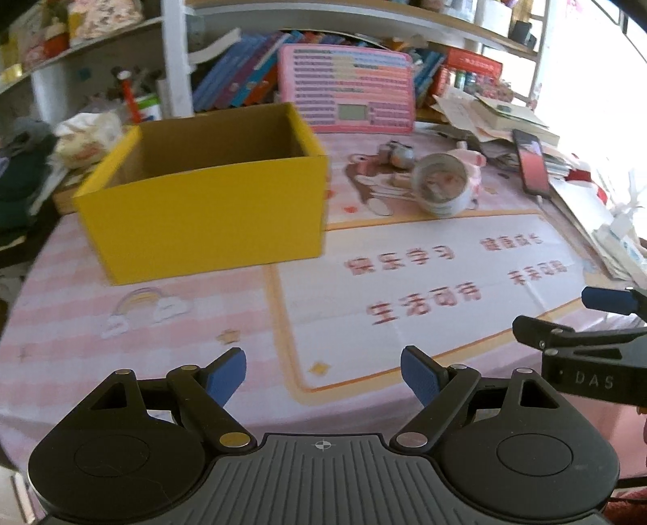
Calculate the distance from the open yellow cardboard box seen at (210, 210) to pixel (121, 172).

Approx. 16.7 cm

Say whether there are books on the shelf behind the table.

Yes, there are.

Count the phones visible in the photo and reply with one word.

One

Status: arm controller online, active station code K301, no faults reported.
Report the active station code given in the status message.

The active station code is K301.

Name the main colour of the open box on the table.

The open box is yellow.

Okay, the wide tape roll seen at (441, 188) versus the small grey toy seen at (398, 152): which one's closer to the camera?

The wide tape roll

